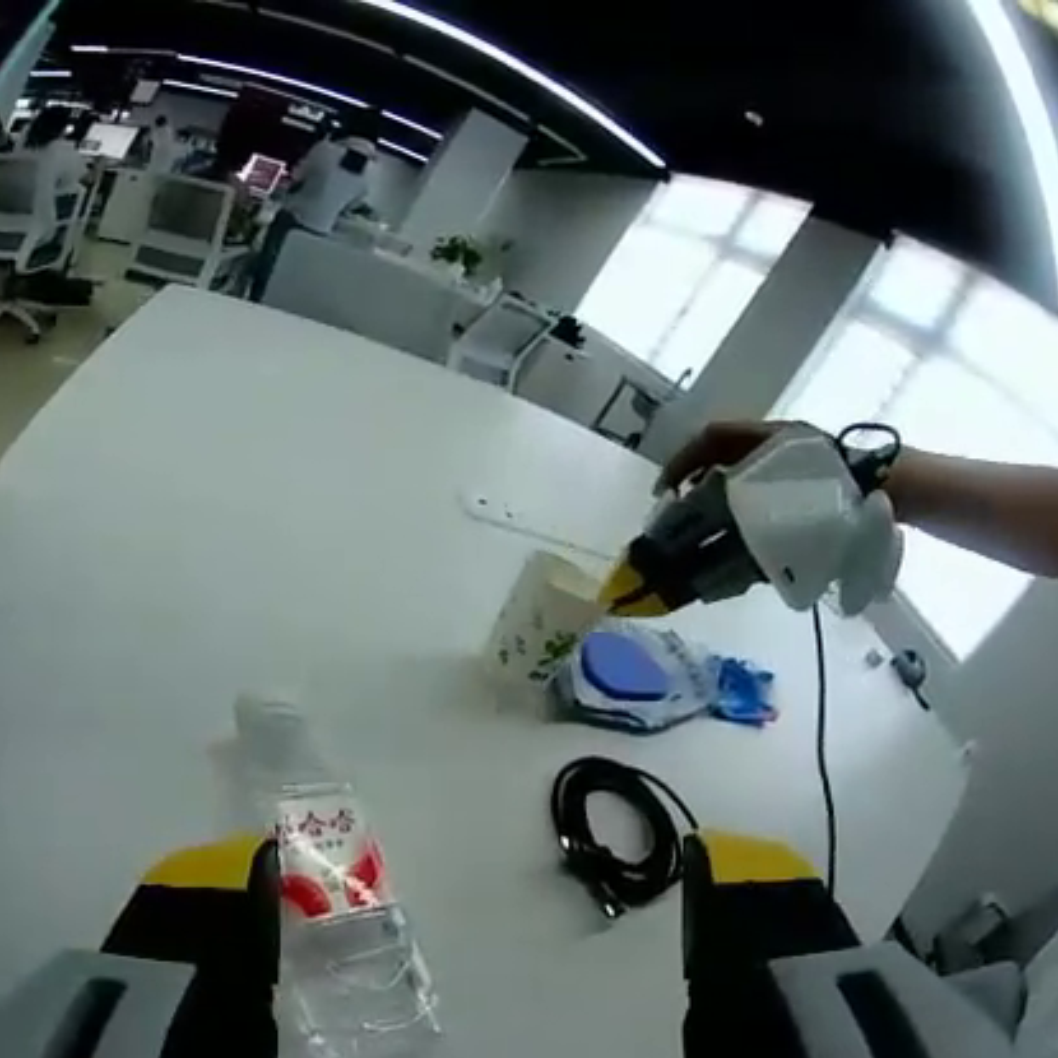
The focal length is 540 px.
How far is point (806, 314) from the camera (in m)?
2.39
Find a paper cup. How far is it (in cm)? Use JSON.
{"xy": [549, 610], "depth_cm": 34.5}
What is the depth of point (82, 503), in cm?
29.4
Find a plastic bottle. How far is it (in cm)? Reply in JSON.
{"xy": [355, 987], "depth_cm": 15.6}
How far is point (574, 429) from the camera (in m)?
1.18
